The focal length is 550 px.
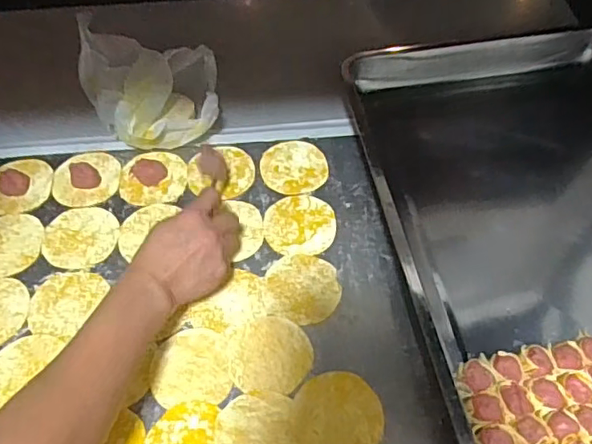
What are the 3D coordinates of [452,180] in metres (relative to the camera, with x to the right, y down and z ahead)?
(0.193, -0.051, 0.674)

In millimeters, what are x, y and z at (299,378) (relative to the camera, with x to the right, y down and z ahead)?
(3, 151, 528)

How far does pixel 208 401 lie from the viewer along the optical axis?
0.518 meters

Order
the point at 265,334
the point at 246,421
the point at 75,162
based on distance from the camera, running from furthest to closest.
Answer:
the point at 75,162 > the point at 265,334 > the point at 246,421

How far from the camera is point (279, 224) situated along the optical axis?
0.638 m

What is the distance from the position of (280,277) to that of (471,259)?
213 mm

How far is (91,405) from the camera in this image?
1.241ft

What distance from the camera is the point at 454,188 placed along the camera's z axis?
67.1 cm

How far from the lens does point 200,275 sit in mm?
509

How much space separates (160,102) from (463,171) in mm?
384

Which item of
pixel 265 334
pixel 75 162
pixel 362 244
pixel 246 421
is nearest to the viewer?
pixel 246 421

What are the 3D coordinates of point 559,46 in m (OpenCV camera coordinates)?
(0.354, -0.236, 0.736)

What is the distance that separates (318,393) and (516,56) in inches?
20.71

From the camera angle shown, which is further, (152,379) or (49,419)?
(152,379)

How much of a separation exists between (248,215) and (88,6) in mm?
334

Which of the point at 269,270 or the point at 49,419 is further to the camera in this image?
the point at 269,270

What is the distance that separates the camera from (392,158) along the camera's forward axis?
26.52 inches

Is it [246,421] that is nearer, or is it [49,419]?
[49,419]

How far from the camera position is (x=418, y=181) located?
66.4cm

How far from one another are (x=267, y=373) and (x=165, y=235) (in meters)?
0.166

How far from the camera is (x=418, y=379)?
528 millimetres

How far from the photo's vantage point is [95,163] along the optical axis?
2.266 feet

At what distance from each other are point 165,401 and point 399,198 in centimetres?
34.3
